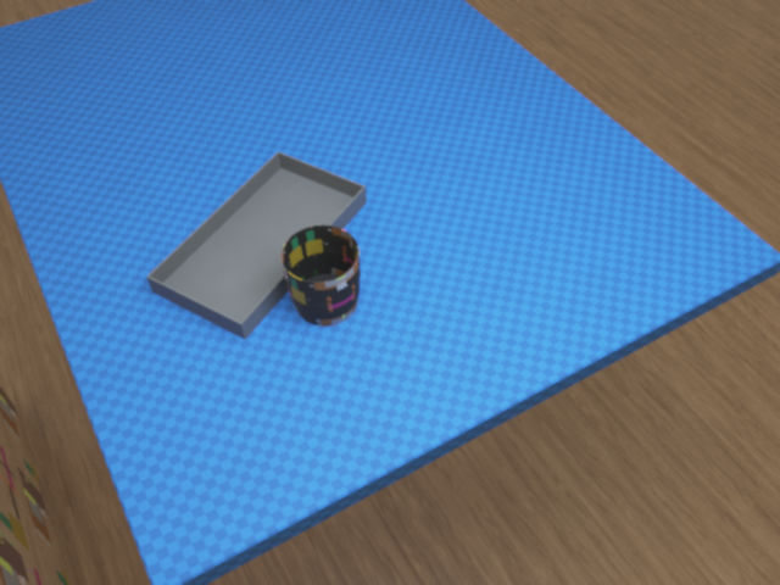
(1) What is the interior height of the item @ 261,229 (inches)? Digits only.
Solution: 1.0
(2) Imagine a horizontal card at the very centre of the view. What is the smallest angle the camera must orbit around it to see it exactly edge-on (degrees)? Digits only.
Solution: 50
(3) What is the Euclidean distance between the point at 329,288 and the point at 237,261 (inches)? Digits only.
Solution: 6.6
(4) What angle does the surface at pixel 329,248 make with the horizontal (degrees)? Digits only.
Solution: 88
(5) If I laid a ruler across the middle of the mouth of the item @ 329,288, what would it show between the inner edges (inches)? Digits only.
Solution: 3.1
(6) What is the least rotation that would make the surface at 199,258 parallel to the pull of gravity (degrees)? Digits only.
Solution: 89
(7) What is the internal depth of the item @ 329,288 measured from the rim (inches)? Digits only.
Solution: 2.8
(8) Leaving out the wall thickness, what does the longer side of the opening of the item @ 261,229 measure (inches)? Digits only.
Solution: 9.4
